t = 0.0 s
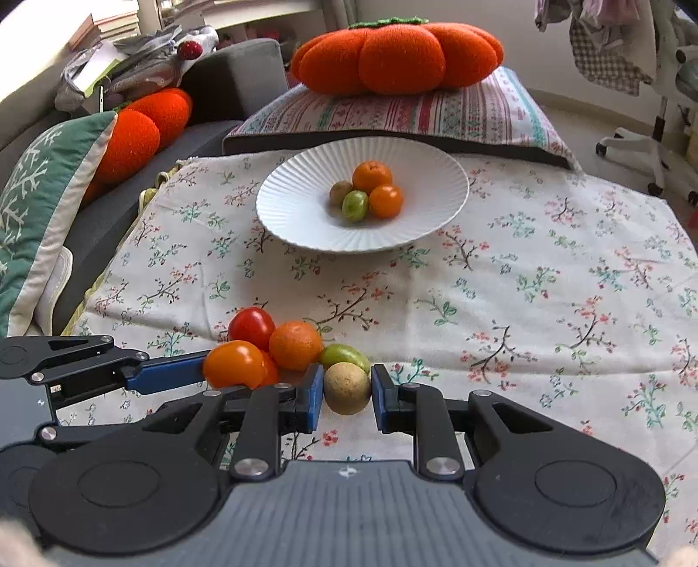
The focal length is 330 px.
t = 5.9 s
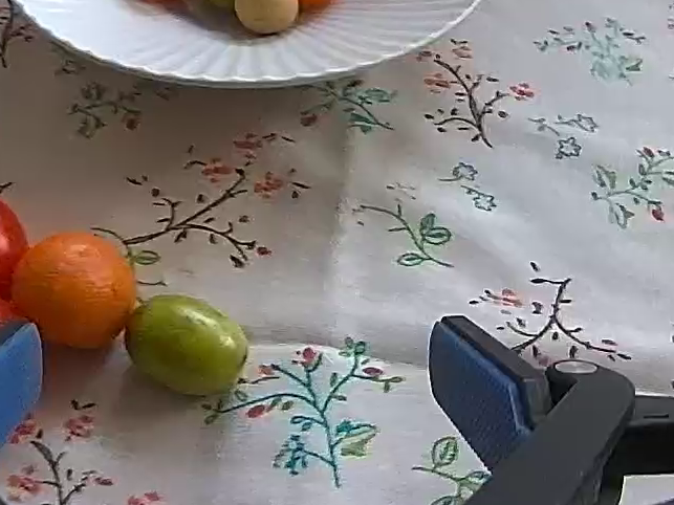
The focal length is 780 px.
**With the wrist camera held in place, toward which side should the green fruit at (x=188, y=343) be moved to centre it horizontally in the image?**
right

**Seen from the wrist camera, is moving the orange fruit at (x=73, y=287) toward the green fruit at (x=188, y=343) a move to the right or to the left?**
right

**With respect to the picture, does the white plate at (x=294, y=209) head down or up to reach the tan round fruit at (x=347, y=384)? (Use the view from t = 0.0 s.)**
down

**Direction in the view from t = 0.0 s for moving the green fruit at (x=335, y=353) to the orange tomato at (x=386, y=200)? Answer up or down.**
up

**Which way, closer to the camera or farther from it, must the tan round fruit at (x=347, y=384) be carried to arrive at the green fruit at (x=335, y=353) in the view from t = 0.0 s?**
farther

